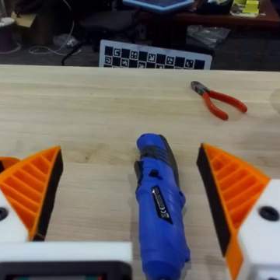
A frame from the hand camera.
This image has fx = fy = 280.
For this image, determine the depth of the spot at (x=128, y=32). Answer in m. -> 2.46 metres
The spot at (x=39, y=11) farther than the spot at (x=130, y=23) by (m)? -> 0.63 metres
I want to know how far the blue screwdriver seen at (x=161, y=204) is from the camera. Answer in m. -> 0.30 metres
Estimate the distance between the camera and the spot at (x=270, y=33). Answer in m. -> 3.36 metres
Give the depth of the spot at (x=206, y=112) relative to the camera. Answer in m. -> 0.51 metres
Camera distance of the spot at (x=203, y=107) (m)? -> 0.52 metres
